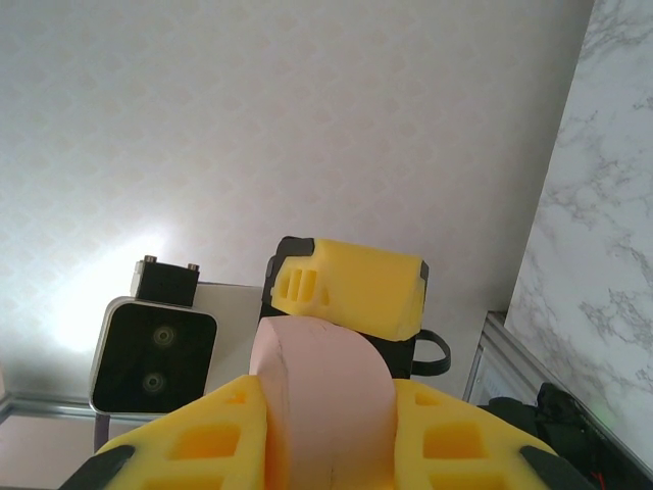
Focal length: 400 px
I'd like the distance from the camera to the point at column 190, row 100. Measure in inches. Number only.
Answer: 25.3
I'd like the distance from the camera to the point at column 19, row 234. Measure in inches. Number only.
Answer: 26.8
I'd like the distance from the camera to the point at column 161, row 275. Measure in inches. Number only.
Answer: 6.5
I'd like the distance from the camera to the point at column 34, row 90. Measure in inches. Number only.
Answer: 24.6
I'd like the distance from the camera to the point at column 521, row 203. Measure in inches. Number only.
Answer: 28.7
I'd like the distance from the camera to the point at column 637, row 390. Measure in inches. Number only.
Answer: 17.3
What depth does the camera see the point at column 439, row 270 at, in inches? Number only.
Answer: 29.6
